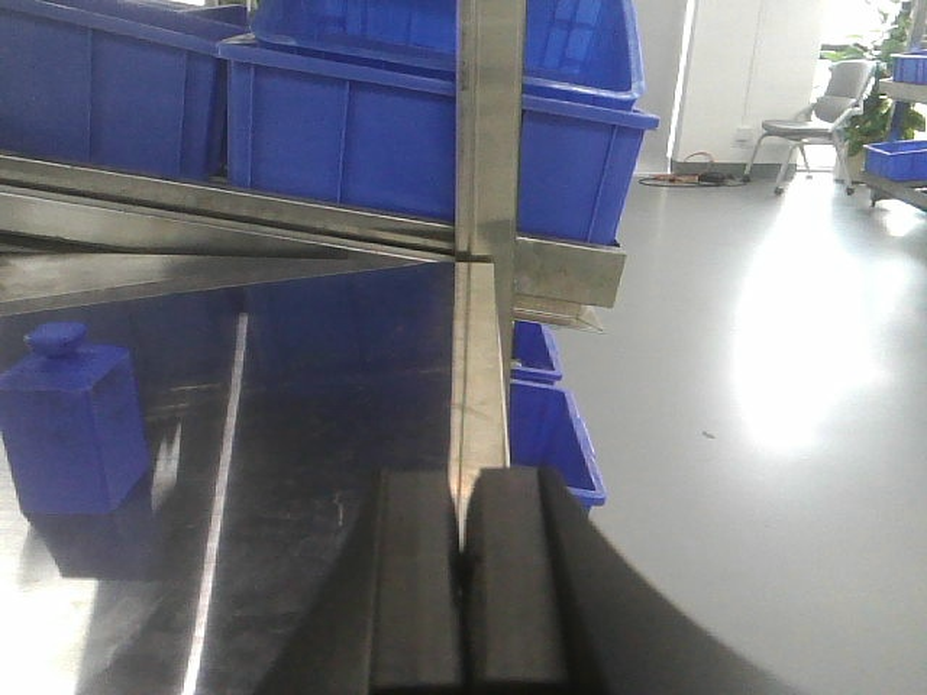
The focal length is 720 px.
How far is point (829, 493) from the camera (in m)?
1.667
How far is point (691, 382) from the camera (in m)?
2.173
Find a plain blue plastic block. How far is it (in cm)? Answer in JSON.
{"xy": [73, 427], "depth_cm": 33.2}
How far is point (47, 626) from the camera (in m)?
0.283
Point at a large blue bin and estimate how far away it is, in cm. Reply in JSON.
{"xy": [336, 131], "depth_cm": 78.5}
